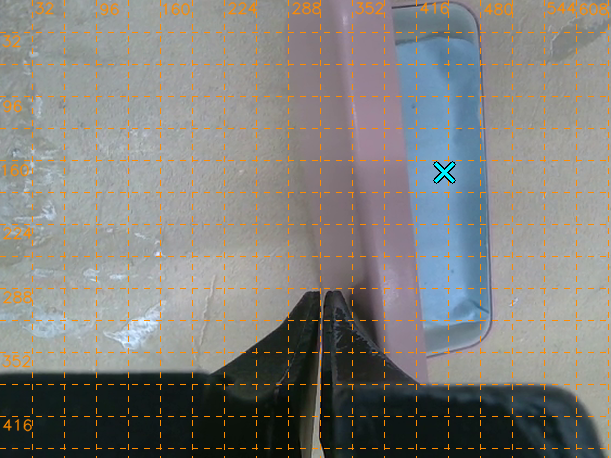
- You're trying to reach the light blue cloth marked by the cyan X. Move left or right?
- Going by the photo, right.
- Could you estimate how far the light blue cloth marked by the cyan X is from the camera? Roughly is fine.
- It's roughly 8 inches from the lens.
